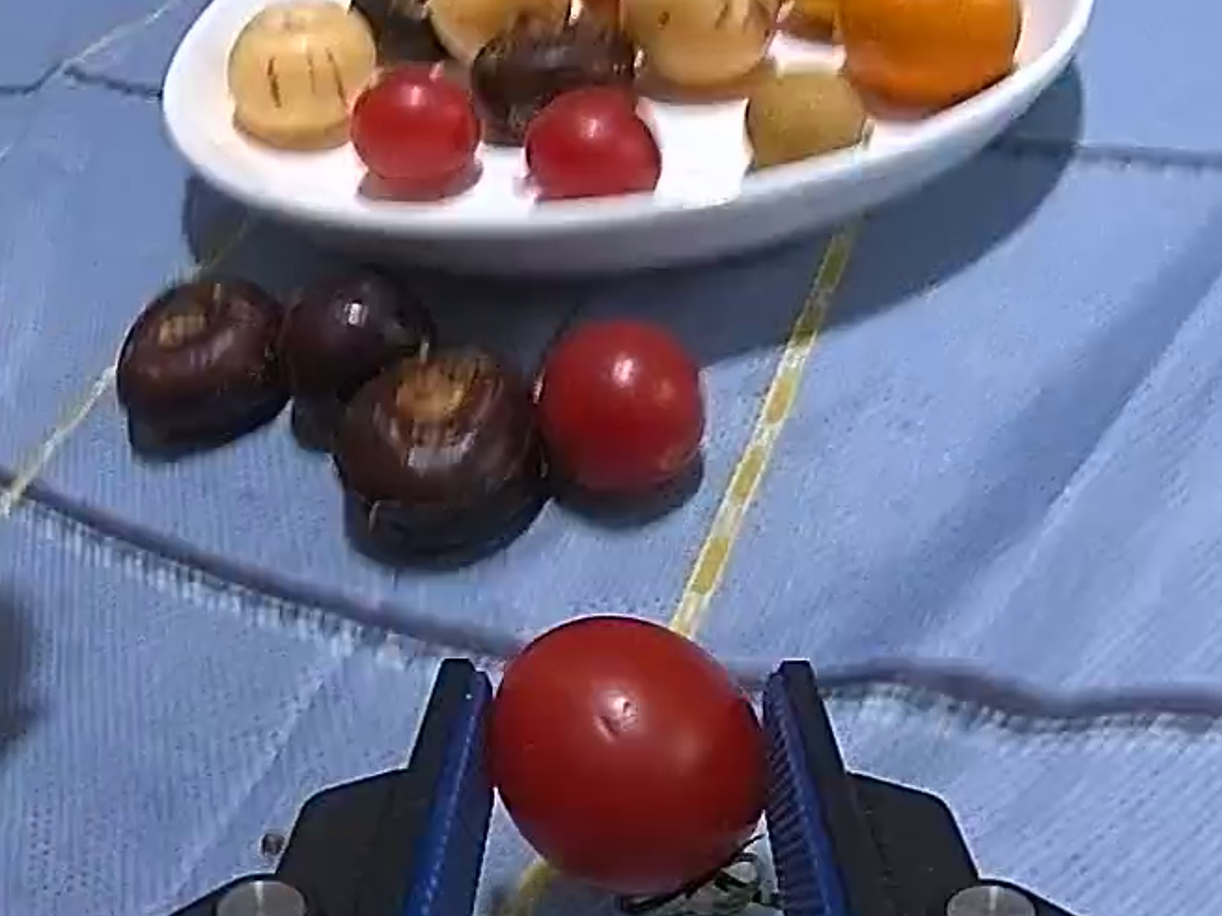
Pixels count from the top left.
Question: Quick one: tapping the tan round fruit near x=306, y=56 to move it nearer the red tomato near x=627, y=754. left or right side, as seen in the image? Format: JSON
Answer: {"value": "left"}

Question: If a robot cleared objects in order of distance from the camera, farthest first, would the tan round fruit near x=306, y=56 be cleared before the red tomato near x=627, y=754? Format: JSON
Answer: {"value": "yes"}

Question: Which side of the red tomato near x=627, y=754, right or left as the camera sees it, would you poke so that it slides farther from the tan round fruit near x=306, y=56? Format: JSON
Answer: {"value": "left"}

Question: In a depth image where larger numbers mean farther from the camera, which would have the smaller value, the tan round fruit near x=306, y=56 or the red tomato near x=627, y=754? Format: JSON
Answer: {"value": "the red tomato"}

